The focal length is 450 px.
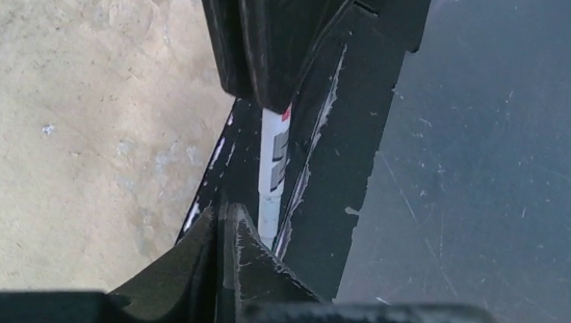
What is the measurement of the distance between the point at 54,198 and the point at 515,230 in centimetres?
34.7

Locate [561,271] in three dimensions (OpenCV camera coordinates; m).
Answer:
(0.228, 0.091, 0.394)

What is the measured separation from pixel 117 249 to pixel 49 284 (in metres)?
0.04

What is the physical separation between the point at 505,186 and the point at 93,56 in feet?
1.10

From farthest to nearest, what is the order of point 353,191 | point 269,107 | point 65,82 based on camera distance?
point 353,191 → point 65,82 → point 269,107

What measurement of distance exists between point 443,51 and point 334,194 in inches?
6.64

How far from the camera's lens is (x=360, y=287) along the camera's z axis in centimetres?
31.3

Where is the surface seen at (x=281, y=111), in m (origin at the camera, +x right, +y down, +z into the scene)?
(-0.002, -0.017, 0.147)

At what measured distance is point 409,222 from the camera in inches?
13.34

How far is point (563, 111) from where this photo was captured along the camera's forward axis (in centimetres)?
43.3

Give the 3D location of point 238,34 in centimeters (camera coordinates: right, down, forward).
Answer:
(-1.5, -4.1, 14.1)

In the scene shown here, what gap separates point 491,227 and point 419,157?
84 millimetres

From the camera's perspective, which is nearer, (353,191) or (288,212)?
(288,212)

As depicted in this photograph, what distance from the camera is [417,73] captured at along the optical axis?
0.37 metres

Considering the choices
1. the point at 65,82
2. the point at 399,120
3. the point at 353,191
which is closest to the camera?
the point at 65,82

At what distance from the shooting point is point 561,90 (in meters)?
0.44

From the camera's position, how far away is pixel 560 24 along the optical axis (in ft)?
1.50

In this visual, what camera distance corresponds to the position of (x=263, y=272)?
0.294 ft

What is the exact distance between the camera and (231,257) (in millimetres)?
98

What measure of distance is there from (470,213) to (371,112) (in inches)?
4.46

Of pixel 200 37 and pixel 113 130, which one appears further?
pixel 200 37

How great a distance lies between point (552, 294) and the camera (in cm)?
38.5

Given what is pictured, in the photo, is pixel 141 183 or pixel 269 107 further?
pixel 141 183
